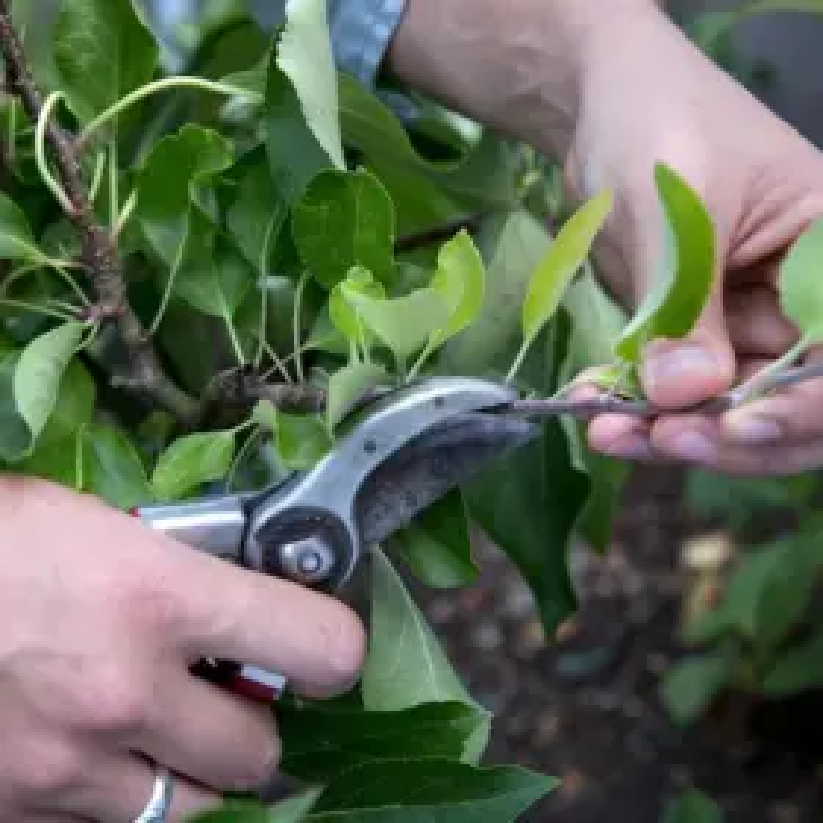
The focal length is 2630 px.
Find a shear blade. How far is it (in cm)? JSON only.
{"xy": [433, 468], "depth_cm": 70.1}
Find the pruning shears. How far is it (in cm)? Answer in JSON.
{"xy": [351, 495], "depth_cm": 68.7}
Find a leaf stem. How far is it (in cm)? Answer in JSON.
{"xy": [151, 92], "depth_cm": 73.3}
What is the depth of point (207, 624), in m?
0.660
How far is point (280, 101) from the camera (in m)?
0.724
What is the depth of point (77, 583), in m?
0.647
